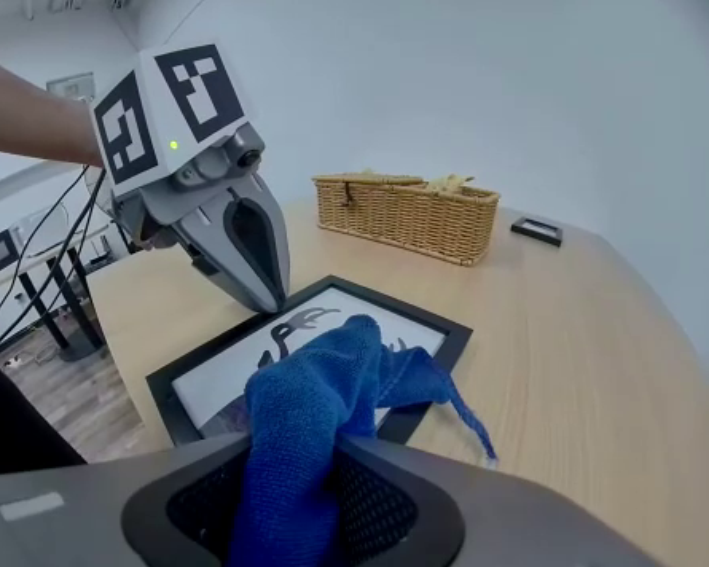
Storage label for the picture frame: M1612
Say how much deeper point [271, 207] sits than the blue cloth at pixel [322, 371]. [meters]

0.095

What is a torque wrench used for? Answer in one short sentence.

It tightens a nut or bolt to a specific torque.

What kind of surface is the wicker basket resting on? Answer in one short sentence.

It is resting on a light wood-toned tabletop.

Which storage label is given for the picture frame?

M1612

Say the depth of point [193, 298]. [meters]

0.243

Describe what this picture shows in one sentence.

A gripper holds a blue cloth over a black-framed picture on a table, with a second gripper at the frame and a wicker basket behind.

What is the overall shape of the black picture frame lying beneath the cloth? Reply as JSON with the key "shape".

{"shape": "rectangle"}

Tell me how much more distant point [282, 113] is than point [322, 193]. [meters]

0.627

